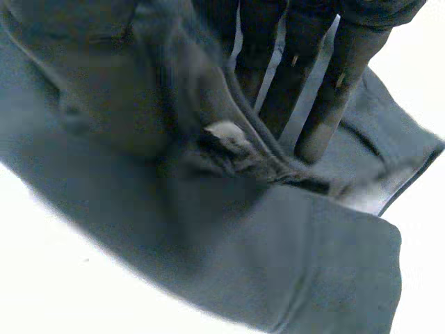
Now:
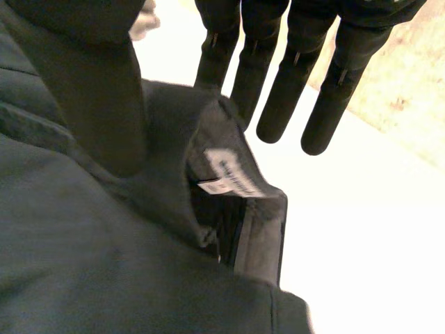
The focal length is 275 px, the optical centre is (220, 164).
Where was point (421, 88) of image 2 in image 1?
[390, 83]
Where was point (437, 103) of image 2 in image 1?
[403, 99]
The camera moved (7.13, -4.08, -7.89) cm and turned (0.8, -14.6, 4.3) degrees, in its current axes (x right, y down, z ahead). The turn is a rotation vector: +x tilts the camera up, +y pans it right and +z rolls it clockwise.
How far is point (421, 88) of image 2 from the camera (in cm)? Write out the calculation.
Same point in image 1: (390, 83)
Lens distortion: small
Without the rotation = (390, 83) rotated by (-0.8, 14.6, -4.3) degrees = (498, 51)
Parallax in x = 498 - 421 = 77 px
Pixels from centre = 498 - 220 = 278 px
Depth = (focal length × move right - pixels from centre × move ahead) / parallax = (275 × 7.13 - 278 × (-7.89)) / 77 = (1960.75 - (-2193.42)) / 77 = 4154.17 / 77 = 54.0 cm
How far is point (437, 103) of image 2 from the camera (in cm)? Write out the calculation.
Same point in image 1: (403, 99)
Lens distortion: small
Without the rotation = (403, 99) rotated by (-0.8, 14.6, -4.3) degrees = (519, 68)
Parallax in x = 519 - 437 = 82 px
Pixels from centre = 519 - 220 = 299 px
Depth = (focal length × move right - pixels from centre × move ahead) / parallax = (275 × 7.13 - 299 × (-7.89)) / 82 = (1960.75 - (-2359.11)) / 82 = 4319.86 / 82 = 52.7 cm
